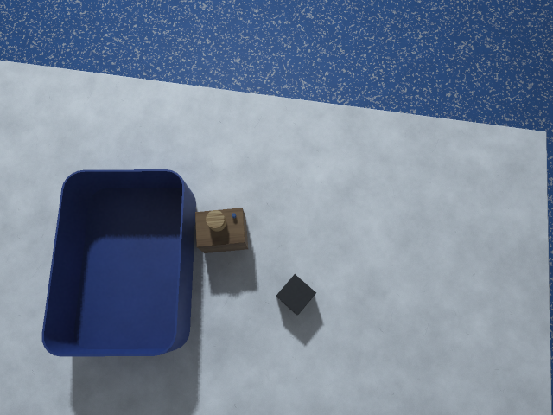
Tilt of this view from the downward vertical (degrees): 15
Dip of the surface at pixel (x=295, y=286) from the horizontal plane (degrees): 0
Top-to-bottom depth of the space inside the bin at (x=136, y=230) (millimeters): 76
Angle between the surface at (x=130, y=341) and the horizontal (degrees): 0
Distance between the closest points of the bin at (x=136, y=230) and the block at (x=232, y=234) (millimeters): 11
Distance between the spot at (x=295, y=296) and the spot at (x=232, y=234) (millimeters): 121
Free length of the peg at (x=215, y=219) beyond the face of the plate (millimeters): 22
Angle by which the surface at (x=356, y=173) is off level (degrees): 0
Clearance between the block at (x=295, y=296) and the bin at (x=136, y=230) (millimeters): 122
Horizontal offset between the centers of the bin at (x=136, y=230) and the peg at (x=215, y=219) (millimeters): 136
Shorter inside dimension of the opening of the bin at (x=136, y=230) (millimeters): 161
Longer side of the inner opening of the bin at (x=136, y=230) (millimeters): 235
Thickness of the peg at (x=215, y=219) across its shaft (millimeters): 25
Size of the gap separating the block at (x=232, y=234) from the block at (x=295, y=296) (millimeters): 77
